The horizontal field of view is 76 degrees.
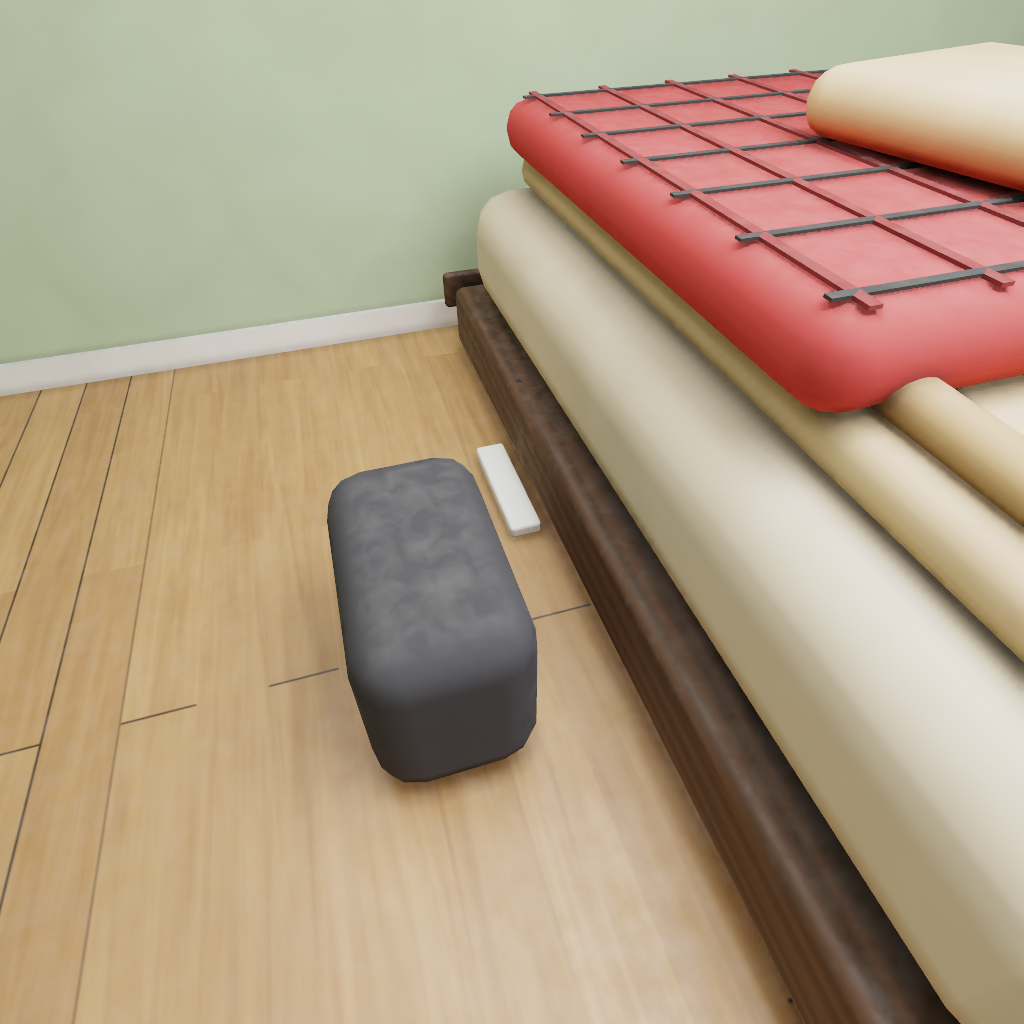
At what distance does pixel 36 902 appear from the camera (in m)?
1.04

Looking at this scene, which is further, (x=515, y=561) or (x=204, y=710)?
(x=515, y=561)

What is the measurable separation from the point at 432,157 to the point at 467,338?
22.53 inches

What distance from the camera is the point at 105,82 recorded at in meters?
1.72

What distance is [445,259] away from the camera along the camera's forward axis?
2.29m

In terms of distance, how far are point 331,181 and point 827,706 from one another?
201.6cm

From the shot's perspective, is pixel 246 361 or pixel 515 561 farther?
pixel 246 361

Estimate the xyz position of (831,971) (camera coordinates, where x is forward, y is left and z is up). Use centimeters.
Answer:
(78.3, -38.5, -55.4)

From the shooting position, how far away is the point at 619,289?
4.529ft

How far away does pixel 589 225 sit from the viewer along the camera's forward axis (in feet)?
4.92

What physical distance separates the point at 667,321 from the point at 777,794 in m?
0.85

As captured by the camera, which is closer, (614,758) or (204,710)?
(614,758)

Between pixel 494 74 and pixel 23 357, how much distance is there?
174.3 centimetres

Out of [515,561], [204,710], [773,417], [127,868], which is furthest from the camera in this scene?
[515,561]

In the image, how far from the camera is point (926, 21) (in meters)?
2.24

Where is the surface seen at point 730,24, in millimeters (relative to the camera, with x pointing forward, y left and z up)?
(2066, -696, 1552)

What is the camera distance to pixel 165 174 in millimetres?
1891

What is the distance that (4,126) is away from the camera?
171.9cm

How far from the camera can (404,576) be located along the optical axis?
3.358ft

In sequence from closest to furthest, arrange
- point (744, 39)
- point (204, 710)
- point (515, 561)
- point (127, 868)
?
point (127, 868) → point (204, 710) → point (515, 561) → point (744, 39)

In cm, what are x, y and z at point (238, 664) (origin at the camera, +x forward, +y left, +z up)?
(135.8, 57.2, -31.9)

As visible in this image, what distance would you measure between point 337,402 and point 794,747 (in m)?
1.68

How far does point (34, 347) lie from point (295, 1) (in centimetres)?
132.2
